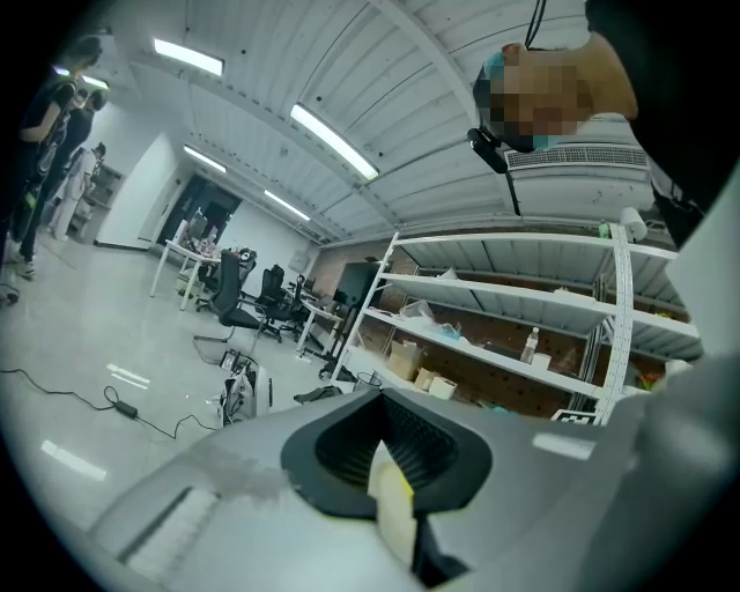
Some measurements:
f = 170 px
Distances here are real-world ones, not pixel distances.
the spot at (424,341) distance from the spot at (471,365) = 0.55 m
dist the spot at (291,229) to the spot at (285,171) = 2.09 m
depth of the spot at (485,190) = 1.65 m
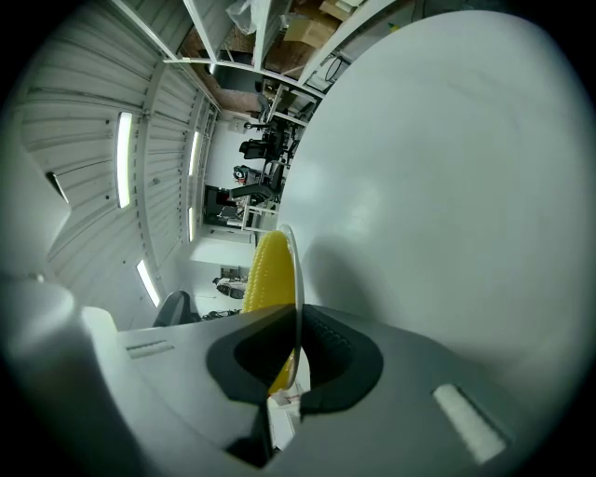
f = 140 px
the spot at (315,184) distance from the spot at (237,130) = 5.34 m
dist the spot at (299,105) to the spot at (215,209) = 4.14 m
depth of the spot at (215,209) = 4.56 m
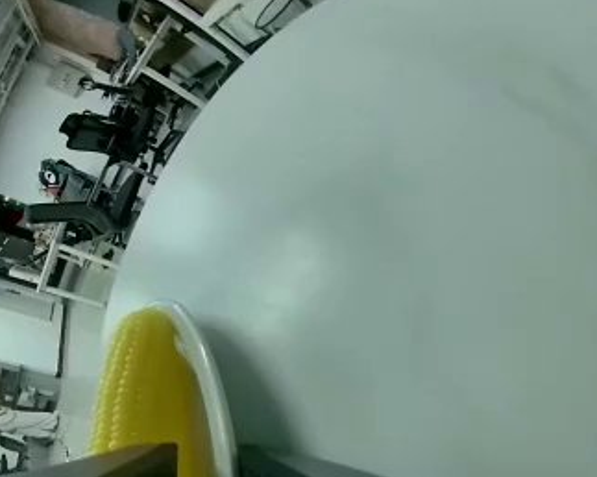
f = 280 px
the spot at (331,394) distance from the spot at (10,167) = 5.58 m
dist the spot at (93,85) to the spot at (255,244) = 3.20 m
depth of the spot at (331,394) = 0.09 m
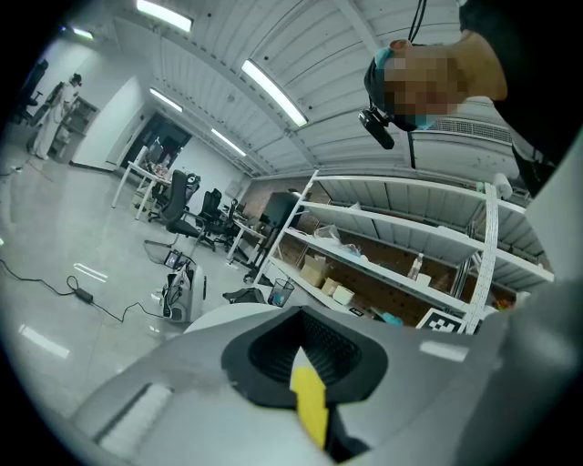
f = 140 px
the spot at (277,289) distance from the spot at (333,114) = 2.46 m
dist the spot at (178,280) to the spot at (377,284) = 1.77 m
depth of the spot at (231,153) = 3.91 m
